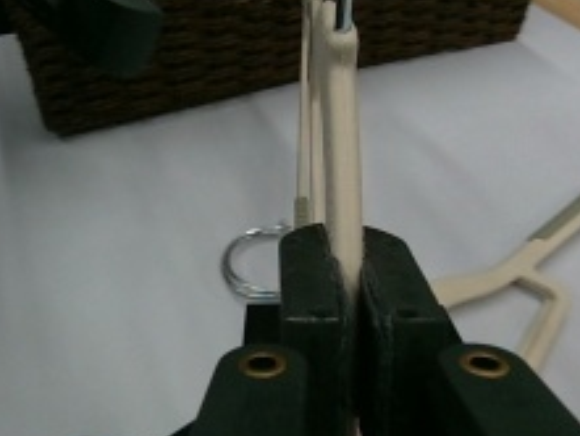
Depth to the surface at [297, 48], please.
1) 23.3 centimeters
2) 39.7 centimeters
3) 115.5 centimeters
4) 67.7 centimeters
2)

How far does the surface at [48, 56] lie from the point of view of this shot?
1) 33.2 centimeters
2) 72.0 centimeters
1)

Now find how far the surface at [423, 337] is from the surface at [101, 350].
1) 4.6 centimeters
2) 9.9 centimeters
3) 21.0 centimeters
3)

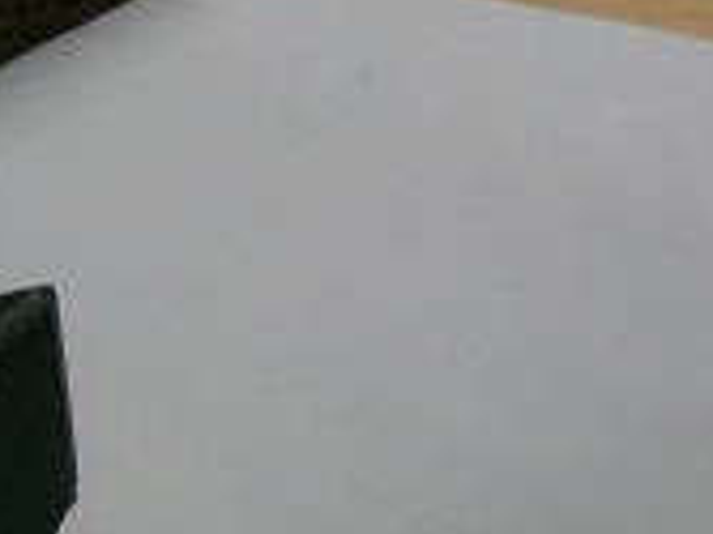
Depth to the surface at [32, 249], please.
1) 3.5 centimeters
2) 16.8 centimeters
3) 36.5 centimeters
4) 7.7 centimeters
3)

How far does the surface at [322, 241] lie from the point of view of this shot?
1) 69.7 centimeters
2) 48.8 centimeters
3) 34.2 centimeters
3)

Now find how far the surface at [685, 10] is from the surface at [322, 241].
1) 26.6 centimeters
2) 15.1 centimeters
1)

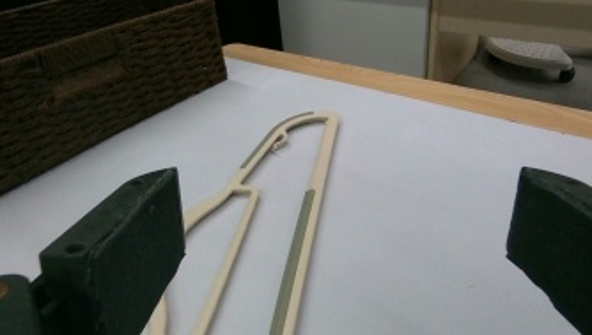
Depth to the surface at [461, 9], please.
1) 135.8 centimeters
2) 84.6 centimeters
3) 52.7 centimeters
1)

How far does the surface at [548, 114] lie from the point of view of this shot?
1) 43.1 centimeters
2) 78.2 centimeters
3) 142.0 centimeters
1)

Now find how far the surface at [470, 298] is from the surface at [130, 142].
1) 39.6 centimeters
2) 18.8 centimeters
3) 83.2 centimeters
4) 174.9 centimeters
1)

